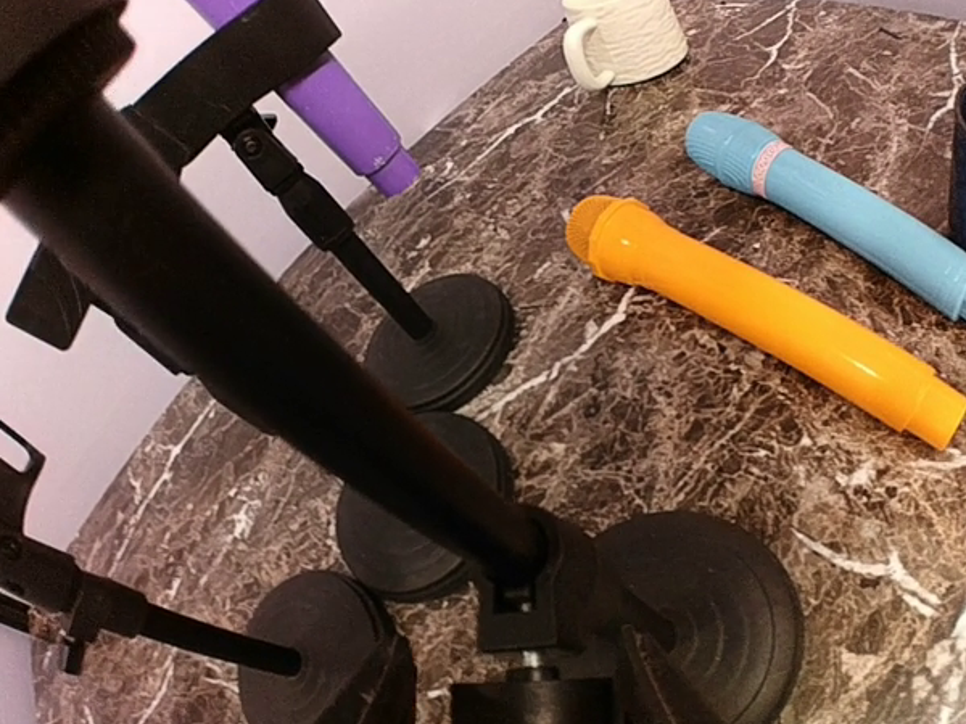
remaining gripper advance to the purple microphone: 19.3 cm
wrist-cam fingertip alignment to the purple microphone: left 8.2 cm, up 10.8 cm
